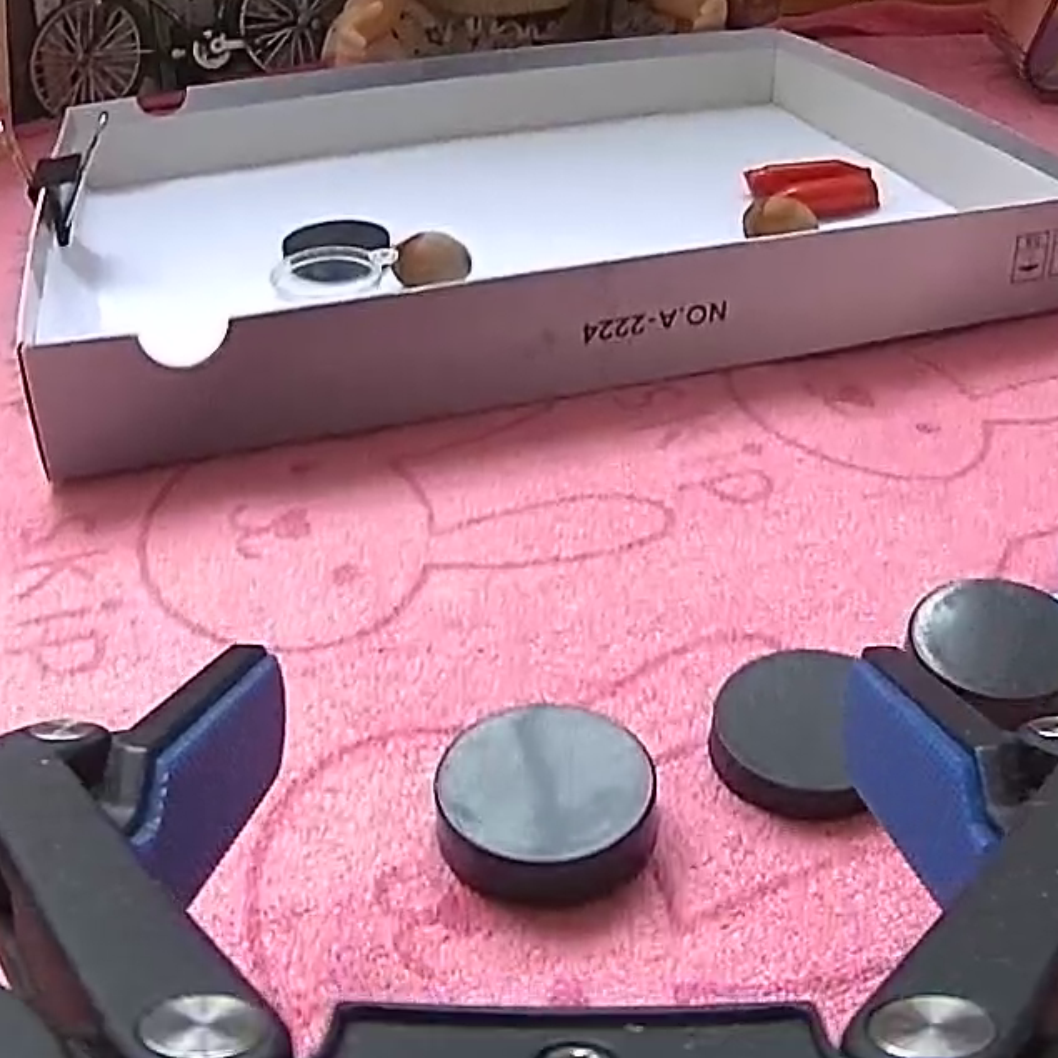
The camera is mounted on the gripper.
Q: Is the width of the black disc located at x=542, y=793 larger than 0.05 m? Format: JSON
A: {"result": false}
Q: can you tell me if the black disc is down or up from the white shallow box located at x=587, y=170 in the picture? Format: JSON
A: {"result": "down"}
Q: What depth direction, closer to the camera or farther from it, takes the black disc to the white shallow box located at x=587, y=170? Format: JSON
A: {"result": "farther"}
